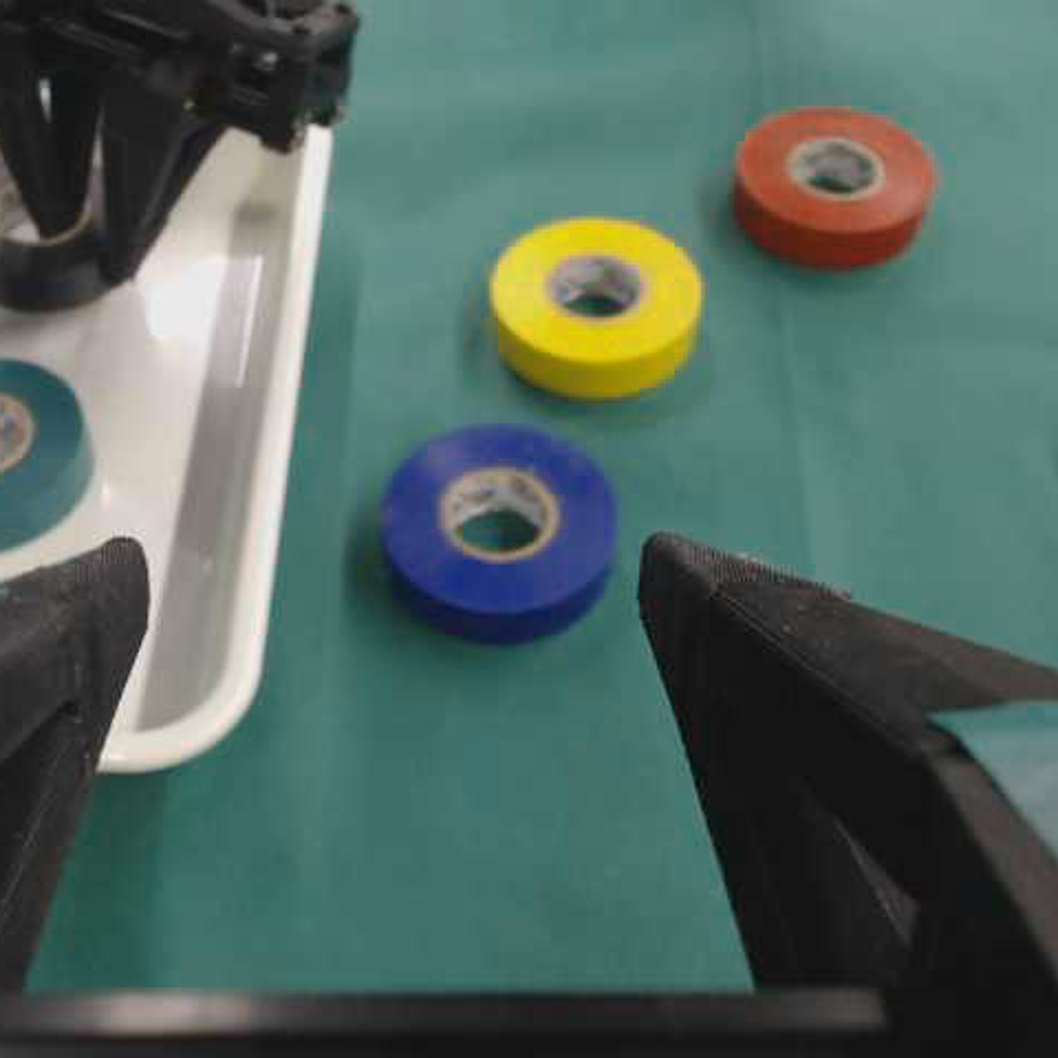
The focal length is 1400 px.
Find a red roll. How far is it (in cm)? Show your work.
Location: (836, 186)
Edge pixels: (737, 188), (935, 188)
Apparent span = 935 - 737 = 198 px
True span: about 7.4 cm
Depth = focal length * true span / apparent span = 1400 * 7.4 / 198 = 52.3 cm
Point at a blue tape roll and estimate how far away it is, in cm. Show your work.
Location: (521, 594)
Edge pixels: (382, 534), (613, 534)
Apparent span = 613 - 382 = 231 px
True span: about 7.2 cm
Depth = focal length * true span / apparent span = 1400 * 7.2 / 231 = 43.6 cm
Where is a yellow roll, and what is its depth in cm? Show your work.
Location: (596, 298)
Edge pixels: (494, 308), (699, 308)
Apparent span = 699 - 494 = 205 px
True span: about 7.2 cm
Depth = focal length * true span / apparent span = 1400 * 7.2 / 205 = 49.2 cm
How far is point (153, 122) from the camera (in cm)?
41.1
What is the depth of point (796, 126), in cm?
55.8
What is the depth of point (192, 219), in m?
0.563
